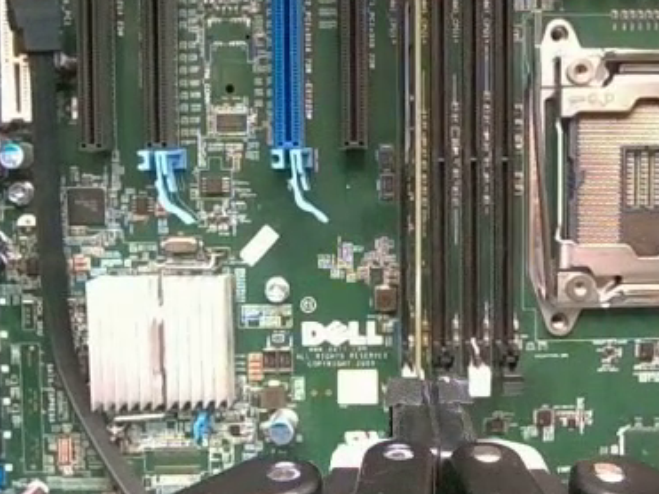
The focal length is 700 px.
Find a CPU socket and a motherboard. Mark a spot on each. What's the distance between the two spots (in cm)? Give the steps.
CPU socket: pixel (643, 135), depth: about 22.9 cm
Motherboard: pixel (418, 103), depth: about 22.3 cm
Offset in the image plane: about 7.5 cm
Depth offset = 22.9 - 22.3 = 0.6 cm
Straight-line distance = sqrt(offset in the image plane^2 + depth offset^2) = sqrt(7.5^2 + 0.6^2) = 7.5 cm
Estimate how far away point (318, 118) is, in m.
0.229
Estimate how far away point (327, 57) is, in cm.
22.8
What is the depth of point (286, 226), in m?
0.230
